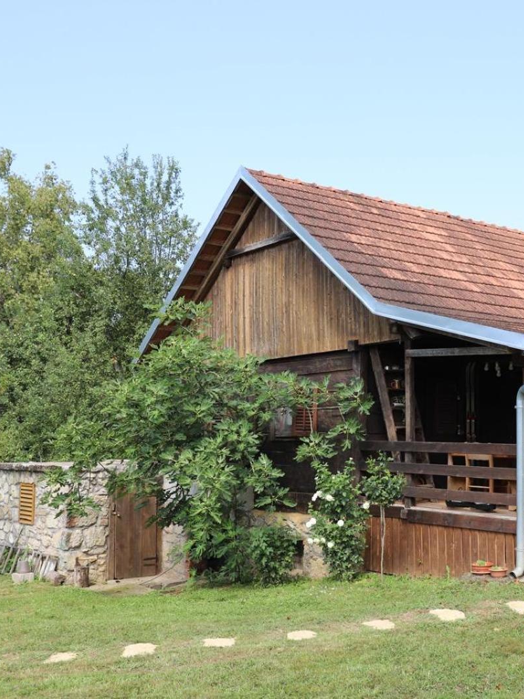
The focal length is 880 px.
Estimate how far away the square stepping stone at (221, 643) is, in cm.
800.8
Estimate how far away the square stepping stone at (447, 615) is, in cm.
846.9
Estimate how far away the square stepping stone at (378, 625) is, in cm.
829.3
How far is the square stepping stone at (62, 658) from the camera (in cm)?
782.0
